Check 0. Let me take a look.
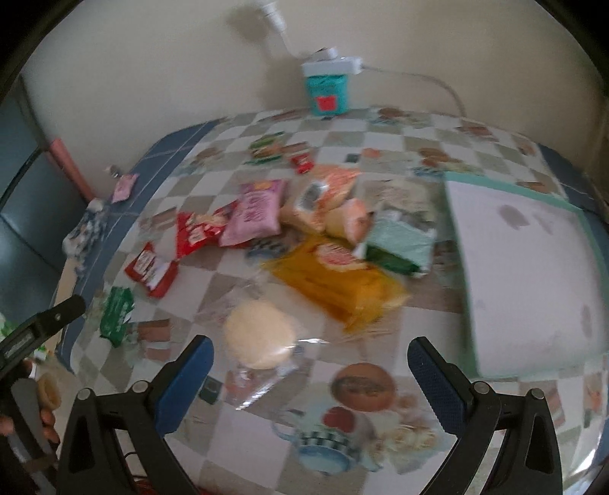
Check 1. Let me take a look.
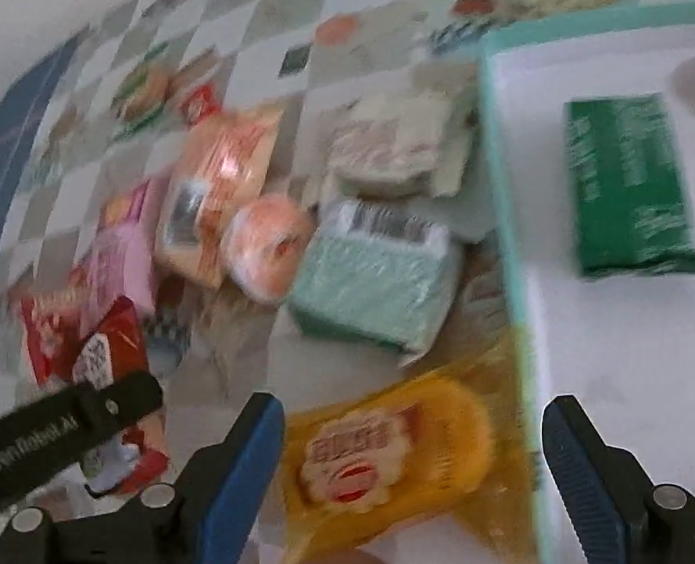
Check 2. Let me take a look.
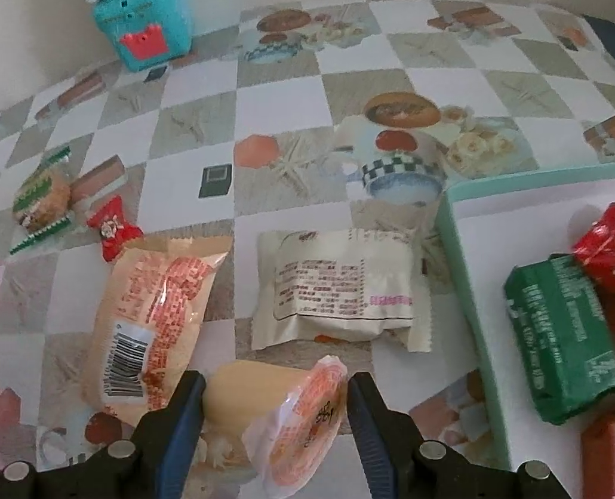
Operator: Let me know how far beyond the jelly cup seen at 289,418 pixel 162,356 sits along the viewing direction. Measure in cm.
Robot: 5.6
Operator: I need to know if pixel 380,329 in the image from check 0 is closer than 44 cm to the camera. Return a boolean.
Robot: true
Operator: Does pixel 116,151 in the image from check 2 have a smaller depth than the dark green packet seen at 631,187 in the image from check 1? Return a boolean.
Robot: false
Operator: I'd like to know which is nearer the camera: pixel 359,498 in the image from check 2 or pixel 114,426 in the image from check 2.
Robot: pixel 359,498 in the image from check 2
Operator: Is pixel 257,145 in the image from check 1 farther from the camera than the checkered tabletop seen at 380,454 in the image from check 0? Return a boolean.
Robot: true
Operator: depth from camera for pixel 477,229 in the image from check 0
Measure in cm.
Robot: 21.7
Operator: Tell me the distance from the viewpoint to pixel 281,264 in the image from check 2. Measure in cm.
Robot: 18.0
